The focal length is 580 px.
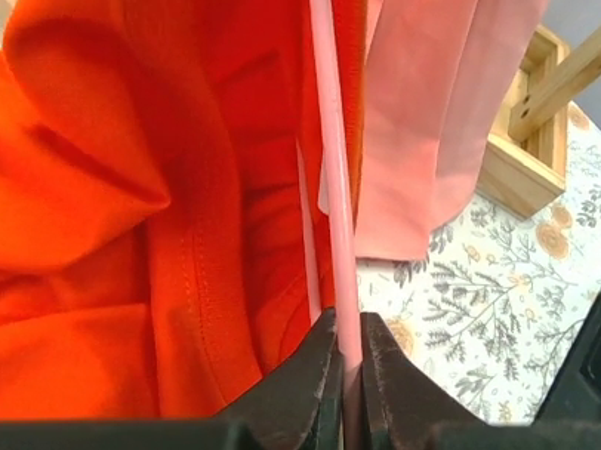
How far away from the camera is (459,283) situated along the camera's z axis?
0.441 meters

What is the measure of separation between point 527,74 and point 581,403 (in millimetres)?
373

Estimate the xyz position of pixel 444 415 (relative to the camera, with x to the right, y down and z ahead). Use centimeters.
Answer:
(2.0, 2.6, 7.8)

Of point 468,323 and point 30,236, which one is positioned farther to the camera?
point 468,323

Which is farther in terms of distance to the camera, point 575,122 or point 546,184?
point 575,122

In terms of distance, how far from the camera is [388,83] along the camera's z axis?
1.204 ft

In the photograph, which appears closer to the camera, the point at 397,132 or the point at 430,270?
the point at 397,132

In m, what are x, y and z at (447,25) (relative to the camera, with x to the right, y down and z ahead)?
(0.086, -0.116, 0.335)

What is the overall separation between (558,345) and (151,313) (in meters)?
0.368

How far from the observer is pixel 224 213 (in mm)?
197

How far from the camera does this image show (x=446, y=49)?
1.130 feet

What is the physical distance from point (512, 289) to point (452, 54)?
212 millimetres

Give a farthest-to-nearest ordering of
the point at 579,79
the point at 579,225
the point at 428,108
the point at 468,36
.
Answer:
the point at 579,225, the point at 579,79, the point at 428,108, the point at 468,36

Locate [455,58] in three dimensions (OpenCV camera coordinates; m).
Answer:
(0.093, -0.100, 0.347)

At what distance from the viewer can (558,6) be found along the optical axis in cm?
68.5

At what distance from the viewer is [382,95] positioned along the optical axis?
0.373 m

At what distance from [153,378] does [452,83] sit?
257mm

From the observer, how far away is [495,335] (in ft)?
1.403

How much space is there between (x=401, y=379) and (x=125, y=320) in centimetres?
12.6

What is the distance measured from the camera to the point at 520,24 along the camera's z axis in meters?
0.340

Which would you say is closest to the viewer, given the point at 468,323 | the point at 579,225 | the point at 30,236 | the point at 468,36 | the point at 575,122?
the point at 30,236

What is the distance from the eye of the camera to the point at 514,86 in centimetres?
61.3

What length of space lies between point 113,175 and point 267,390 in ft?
0.391
